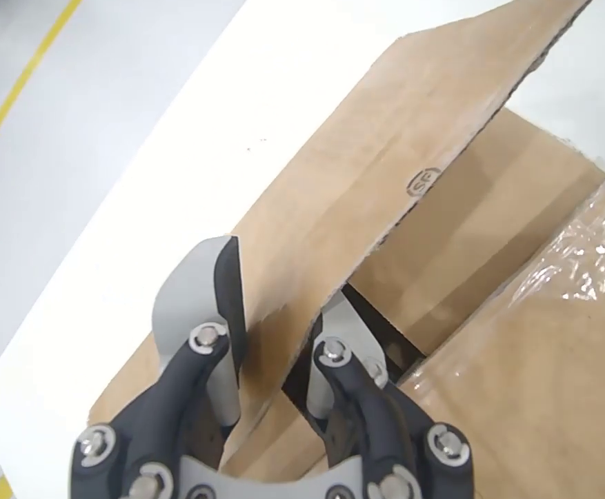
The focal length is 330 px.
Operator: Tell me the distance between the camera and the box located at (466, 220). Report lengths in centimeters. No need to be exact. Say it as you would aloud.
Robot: Eighteen centimetres
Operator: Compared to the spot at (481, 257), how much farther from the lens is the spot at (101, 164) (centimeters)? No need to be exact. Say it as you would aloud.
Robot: One hundred seventeen centimetres
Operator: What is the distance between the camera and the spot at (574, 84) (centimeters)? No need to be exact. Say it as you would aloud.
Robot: Thirty-two centimetres
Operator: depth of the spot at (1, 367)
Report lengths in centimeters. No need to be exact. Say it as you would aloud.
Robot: Forty-six centimetres
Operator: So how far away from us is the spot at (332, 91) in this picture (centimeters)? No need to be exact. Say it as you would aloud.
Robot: Thirty-eight centimetres
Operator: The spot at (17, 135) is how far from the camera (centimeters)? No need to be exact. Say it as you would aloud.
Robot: One hundred fifty-five centimetres
